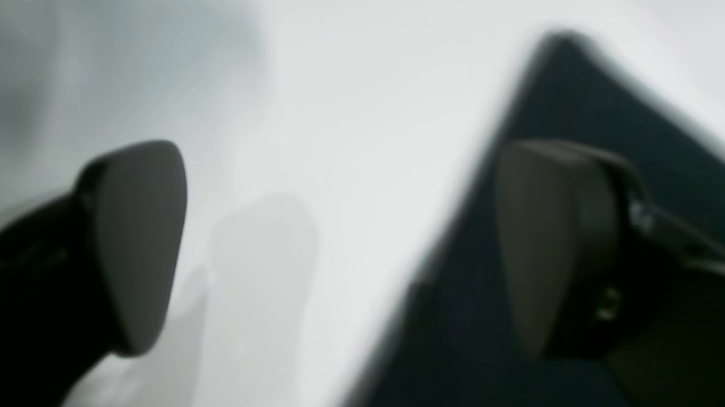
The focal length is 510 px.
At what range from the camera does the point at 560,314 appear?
0.079 m

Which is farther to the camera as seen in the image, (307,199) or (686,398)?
(307,199)

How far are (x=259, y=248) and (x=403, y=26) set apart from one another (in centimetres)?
11.3

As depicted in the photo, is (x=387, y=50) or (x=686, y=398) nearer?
(x=686, y=398)

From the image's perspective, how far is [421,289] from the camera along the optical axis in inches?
7.81

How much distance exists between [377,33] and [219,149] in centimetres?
8.3

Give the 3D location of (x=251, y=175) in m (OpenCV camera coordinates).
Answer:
(-0.043, -0.011, 0.193)

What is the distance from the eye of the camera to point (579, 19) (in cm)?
23.5

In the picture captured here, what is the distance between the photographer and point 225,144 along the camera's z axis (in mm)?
193

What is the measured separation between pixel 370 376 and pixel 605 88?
6.44 inches

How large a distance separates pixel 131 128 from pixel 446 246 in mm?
130

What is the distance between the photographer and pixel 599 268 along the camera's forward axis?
0.073m

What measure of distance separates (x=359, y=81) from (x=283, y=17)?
1.65 inches

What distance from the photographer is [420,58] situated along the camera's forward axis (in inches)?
8.49

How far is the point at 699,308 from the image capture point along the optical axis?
66 millimetres

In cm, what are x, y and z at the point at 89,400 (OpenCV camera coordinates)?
(-9.2, 6.6, 17.1)

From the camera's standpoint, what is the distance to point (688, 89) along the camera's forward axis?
241mm

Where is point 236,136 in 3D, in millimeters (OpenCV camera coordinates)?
(-49, -26, 195)

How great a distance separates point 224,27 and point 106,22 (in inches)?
1.79

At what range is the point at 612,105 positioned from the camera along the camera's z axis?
0.754 ft

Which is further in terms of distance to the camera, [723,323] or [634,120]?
[634,120]
